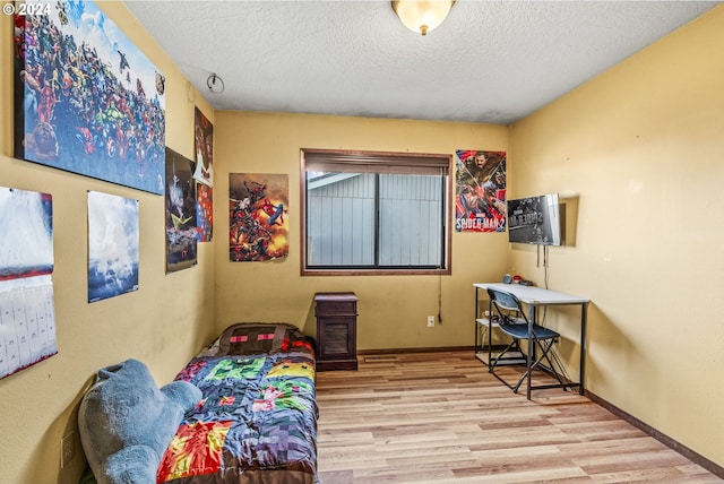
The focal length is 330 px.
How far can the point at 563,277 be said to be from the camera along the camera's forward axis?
3.13m

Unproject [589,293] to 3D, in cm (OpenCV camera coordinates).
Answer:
(193, 44, 283)

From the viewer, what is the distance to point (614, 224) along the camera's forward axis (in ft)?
8.52

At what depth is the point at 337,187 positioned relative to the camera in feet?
12.9

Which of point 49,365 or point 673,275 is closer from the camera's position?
point 49,365

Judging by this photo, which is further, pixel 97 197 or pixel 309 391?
pixel 309 391

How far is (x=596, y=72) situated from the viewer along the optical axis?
2.70 metres

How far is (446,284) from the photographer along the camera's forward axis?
3916 mm

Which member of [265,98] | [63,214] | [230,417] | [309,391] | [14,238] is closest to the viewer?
[14,238]

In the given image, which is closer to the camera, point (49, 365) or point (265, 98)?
point (49, 365)

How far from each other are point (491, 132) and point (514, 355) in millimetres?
2593

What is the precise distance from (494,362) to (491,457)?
57.6 inches

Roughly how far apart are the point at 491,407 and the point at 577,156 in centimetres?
229

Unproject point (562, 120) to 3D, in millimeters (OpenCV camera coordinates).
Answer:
(1897, -1149, 3164)

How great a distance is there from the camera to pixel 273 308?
12.0ft

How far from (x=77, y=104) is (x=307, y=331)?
9.26ft

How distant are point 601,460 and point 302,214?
3131 mm

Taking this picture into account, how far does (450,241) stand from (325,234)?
4.84ft

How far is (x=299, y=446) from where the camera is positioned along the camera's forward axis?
171 cm

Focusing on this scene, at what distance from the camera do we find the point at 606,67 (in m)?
2.61

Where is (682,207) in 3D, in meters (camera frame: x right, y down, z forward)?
(2.02, -0.22, 2.11)

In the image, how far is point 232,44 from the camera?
2.29 meters

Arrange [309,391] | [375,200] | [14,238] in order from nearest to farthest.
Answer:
[14,238], [309,391], [375,200]
